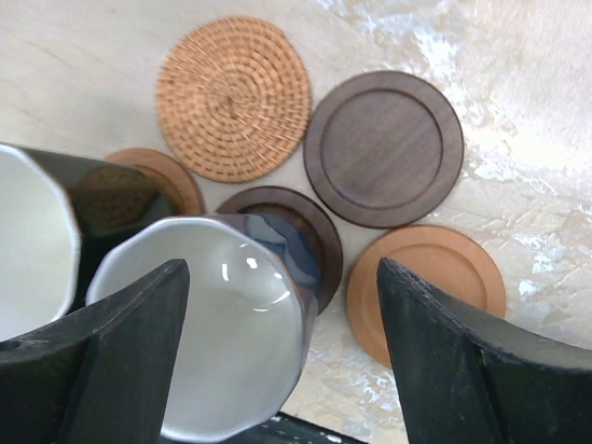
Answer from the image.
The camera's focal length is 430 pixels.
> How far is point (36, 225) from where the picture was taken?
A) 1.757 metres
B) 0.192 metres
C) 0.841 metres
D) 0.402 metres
B
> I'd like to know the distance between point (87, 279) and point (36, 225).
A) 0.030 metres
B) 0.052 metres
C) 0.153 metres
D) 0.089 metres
B
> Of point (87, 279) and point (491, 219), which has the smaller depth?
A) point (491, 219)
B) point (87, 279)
B
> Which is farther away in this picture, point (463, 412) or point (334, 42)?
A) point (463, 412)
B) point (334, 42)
B
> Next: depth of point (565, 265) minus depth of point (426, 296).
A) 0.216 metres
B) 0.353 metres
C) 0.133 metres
C
